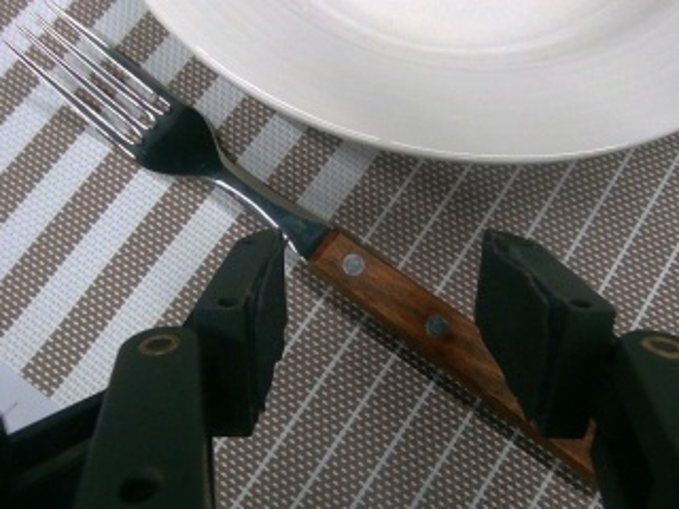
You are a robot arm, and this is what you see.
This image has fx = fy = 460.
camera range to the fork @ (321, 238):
12.5 centimeters
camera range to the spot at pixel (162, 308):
13.2 centimeters
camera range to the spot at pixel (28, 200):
13.8 centimeters
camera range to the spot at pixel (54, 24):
15.0 centimeters
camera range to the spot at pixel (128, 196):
13.8 centimeters
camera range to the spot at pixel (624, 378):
6.4 centimeters
